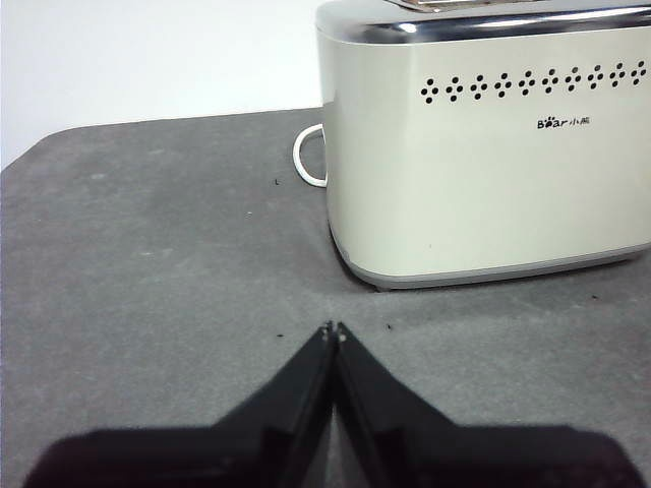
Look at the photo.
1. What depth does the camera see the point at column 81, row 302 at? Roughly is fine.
35 cm.
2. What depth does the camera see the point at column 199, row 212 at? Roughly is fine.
46 cm.
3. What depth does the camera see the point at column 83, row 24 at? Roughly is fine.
65 cm.
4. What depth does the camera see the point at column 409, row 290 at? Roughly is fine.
34 cm.
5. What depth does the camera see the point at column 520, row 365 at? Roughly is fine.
27 cm.
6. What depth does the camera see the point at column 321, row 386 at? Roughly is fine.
10 cm.
